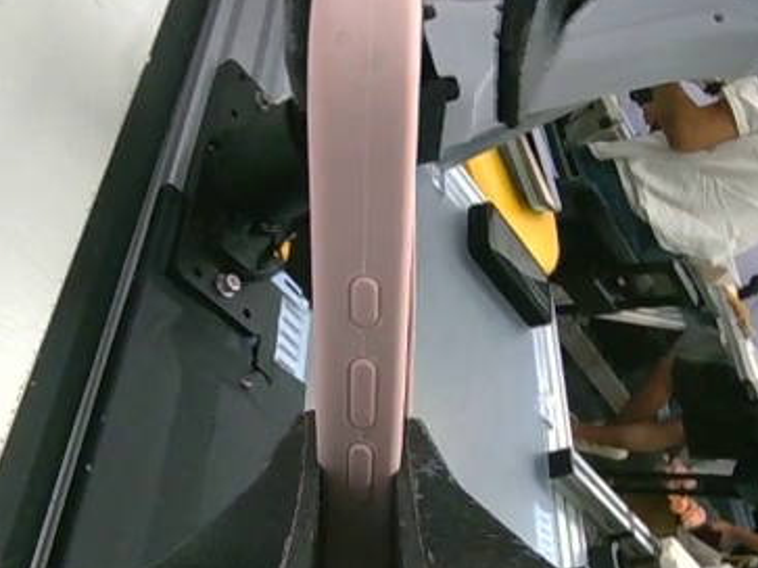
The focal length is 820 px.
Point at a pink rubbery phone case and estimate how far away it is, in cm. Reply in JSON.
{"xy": [362, 97], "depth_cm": 9.0}
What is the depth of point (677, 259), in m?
1.947
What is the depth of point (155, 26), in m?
0.494
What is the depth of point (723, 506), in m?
3.007
